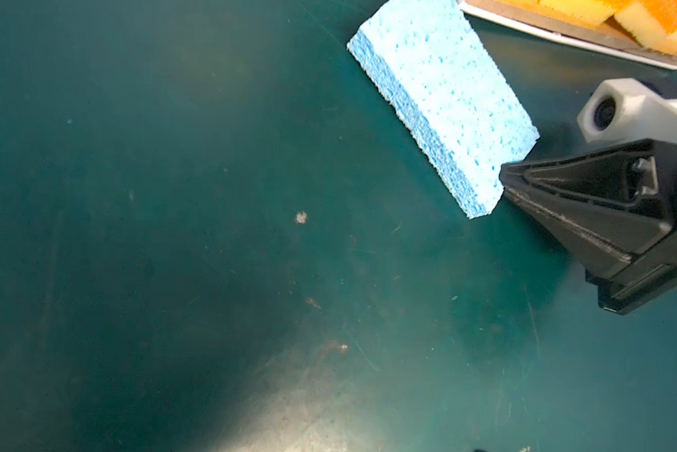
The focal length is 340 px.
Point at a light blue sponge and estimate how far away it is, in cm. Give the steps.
Location: (441, 90)
Opposite edges: (387, 2), (502, 164)
Size in pixels = sqrt((502 - 387)^2 + (164 - 2)^2) = 199 px
Physical size ≈ 10.5 cm
Distance from the camera = focal length * physical size / size in pixels = 340 * 10.5 / 199 = 17.9 cm
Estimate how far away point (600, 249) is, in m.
0.182
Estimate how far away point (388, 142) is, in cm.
18.9
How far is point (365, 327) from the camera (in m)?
0.172
